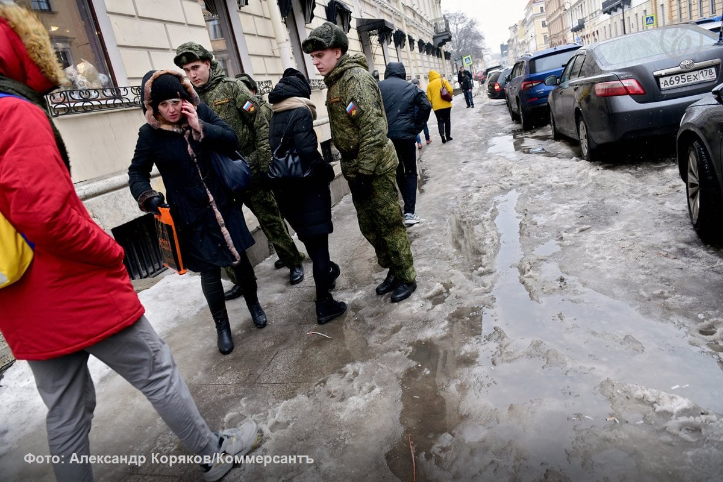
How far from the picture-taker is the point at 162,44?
20.9 feet

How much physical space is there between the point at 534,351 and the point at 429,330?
2.33 ft

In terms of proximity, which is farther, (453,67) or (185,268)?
(453,67)

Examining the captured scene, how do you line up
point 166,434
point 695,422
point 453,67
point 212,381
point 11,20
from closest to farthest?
point 11,20 → point 695,422 → point 166,434 → point 212,381 → point 453,67

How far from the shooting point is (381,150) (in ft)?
11.1

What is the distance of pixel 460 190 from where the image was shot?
22.3 feet

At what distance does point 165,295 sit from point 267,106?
2152mm

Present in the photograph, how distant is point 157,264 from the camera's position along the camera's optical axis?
5.59 m

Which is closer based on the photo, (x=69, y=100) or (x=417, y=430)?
(x=417, y=430)

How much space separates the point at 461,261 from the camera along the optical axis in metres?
4.23

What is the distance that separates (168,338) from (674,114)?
18.8 ft

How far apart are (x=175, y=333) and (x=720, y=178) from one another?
4.14 metres

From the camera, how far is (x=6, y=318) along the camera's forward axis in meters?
1.70

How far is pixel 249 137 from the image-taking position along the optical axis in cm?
431

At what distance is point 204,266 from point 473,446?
204cm

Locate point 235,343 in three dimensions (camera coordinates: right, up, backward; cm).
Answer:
(-94, -77, -359)

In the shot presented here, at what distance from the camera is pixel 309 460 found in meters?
2.21

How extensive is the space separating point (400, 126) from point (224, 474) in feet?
14.0

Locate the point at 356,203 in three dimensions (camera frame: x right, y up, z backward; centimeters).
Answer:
(-4, 30, -376)

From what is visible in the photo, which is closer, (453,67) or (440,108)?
(440,108)

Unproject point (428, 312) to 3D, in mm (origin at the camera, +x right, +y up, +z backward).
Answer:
(476, -510, -3416)

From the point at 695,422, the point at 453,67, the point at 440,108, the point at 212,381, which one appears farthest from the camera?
the point at 453,67

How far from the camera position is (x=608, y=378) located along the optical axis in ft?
7.65
